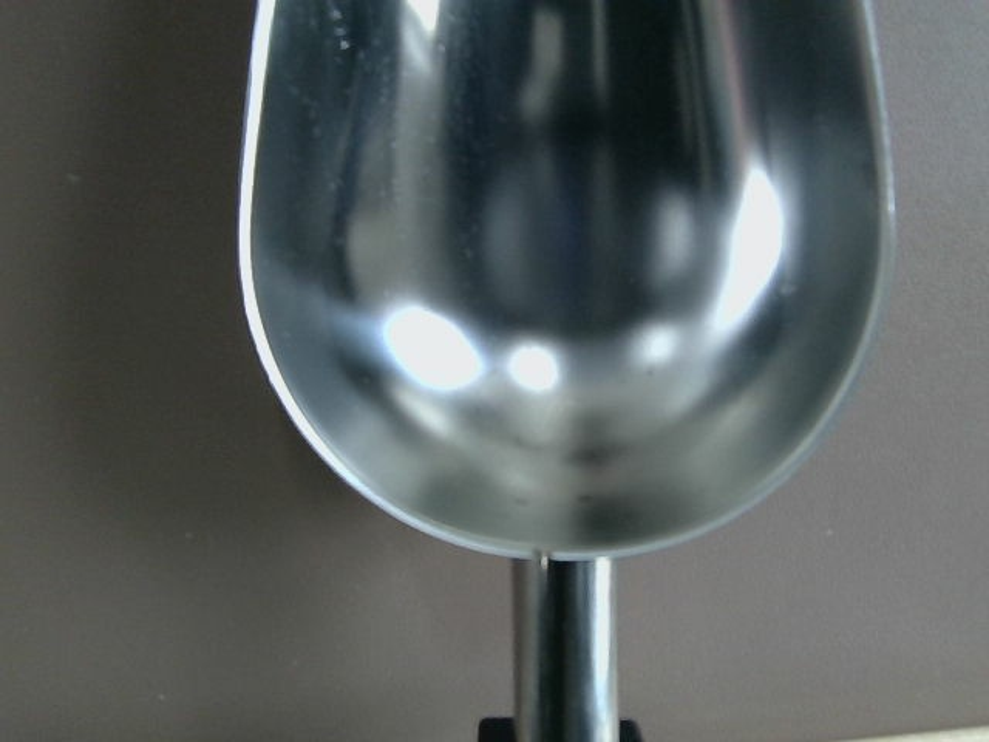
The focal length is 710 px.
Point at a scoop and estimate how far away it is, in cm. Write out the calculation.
Position in the image: (564, 246)
Endpoints: (268, 371), (855, 371)
Size in pixels = 855 - 268 = 587 px
Actual size ~ 10.6 cm
Depth = focal length * actual size / size in pixels = 710 * 10.6 / 587 = 12.8 cm
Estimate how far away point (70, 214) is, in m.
0.139
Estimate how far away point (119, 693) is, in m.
0.172
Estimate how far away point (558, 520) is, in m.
0.114
